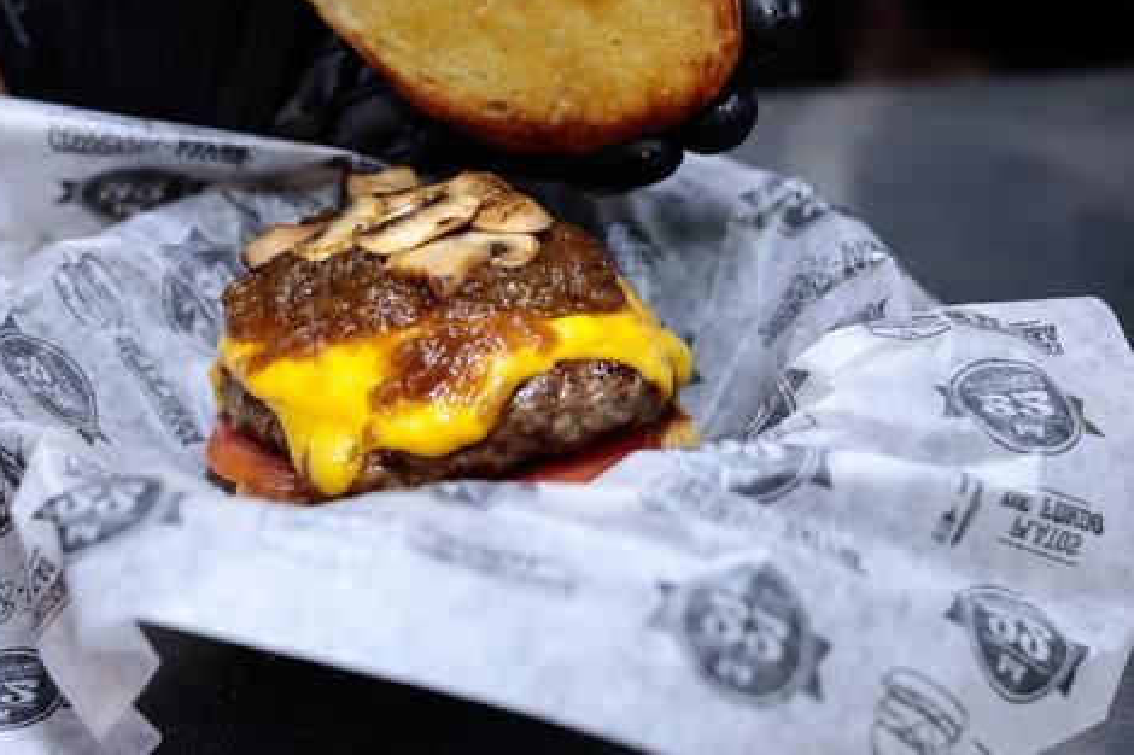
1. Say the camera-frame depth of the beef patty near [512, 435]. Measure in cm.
I'd estimate 55.8 cm.
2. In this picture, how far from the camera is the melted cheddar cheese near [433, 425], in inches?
Roughly 21.7 in from the viewpoint.
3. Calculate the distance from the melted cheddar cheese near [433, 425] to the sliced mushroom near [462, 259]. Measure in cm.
4.8 cm
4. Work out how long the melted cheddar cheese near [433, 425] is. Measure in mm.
About 102 mm, I think.
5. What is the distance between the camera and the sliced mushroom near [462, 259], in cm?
Somewhere near 58.1 cm.
